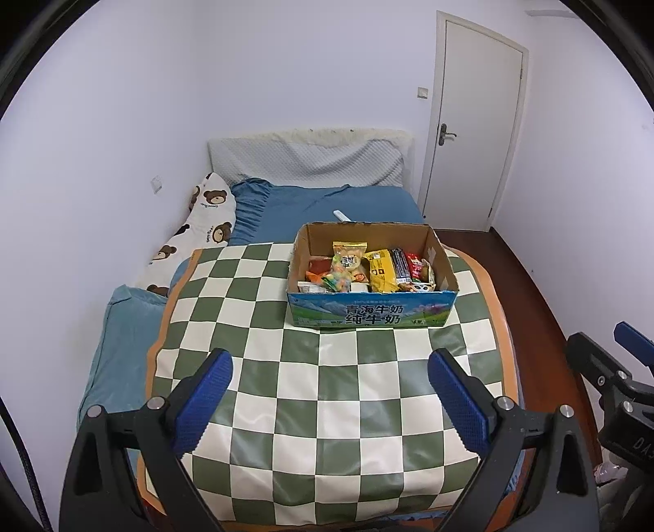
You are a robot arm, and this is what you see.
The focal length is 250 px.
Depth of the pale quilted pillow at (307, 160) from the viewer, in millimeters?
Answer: From the viewpoint of this photo, the pale quilted pillow at (307, 160) is 1701 millimeters away.
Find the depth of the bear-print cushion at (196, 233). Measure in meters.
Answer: The bear-print cushion at (196, 233) appears at a camera distance of 1.284 meters.
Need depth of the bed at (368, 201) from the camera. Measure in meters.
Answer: In this image, the depth of the bed at (368, 201) is roughly 1.655 meters.
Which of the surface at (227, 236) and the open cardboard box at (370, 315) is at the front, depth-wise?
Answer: In this photo, of the surface at (227, 236) and the open cardboard box at (370, 315), the one closer to the camera is the open cardboard box at (370, 315).
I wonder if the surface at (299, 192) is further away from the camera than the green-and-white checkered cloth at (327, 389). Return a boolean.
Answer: true
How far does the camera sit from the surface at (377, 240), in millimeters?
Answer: The camera is separated from the surface at (377, 240) by 648 millimeters.
